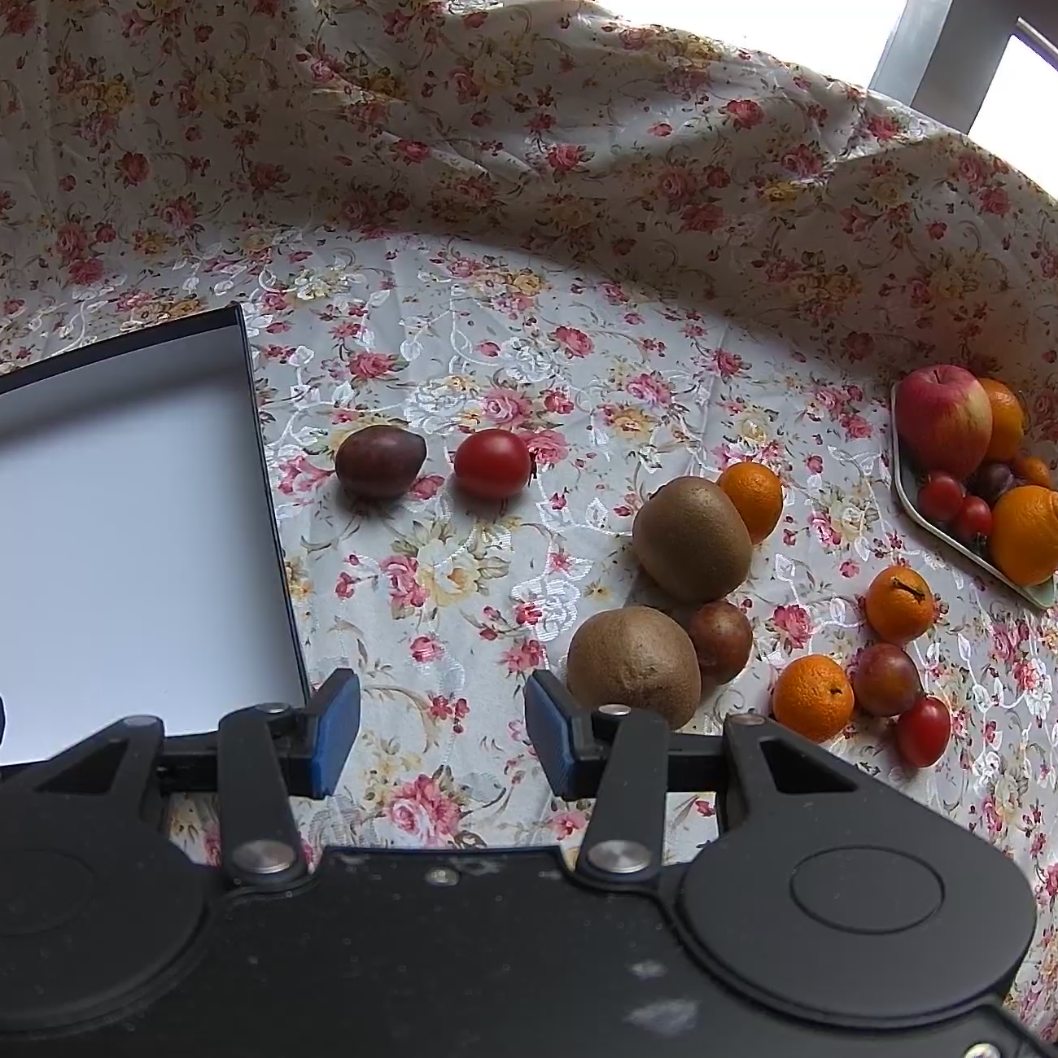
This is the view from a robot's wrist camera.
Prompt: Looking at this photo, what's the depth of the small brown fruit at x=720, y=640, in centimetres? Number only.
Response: 23.1

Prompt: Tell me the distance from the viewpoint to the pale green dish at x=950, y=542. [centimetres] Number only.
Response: 29.1

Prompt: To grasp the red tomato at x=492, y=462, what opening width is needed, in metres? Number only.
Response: 0.037

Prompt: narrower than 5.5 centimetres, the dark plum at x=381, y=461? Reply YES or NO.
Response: YES

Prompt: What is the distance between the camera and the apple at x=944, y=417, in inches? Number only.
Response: 11.1

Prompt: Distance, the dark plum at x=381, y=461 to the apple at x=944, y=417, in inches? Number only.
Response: 13.6

